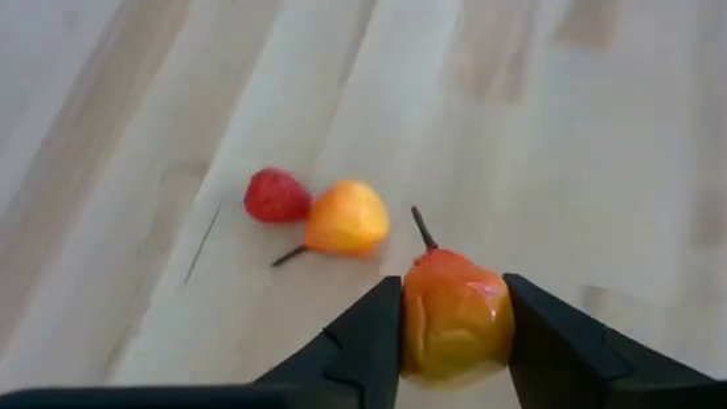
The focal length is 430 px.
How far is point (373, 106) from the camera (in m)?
0.211
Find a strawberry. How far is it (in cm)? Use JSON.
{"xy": [276, 201], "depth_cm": 17.5}
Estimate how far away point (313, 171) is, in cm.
19.8
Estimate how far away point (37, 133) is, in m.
0.193
